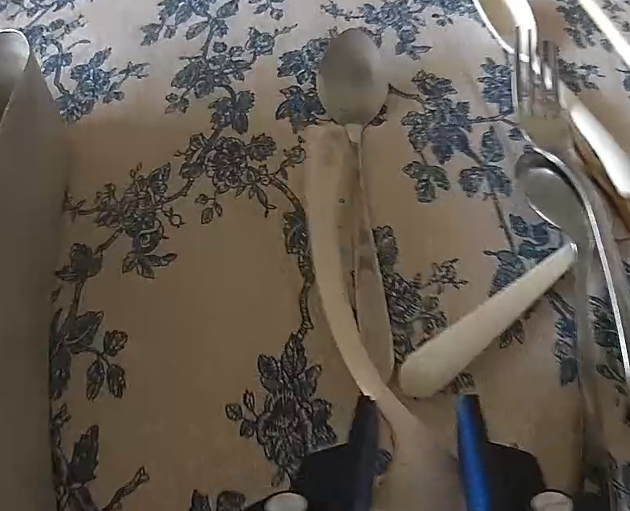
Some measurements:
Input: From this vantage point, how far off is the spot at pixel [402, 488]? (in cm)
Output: 11.2 cm.
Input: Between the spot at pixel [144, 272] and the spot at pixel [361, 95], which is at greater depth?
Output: The spot at pixel [361, 95].
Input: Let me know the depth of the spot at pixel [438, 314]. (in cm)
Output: 15.6 cm.
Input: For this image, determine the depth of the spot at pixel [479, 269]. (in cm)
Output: 16.5 cm.
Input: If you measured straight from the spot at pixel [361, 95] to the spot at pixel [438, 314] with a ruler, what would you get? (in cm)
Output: 9.7 cm.
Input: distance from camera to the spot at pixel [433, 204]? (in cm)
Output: 17.7 cm.
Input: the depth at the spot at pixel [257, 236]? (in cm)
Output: 16.8 cm.
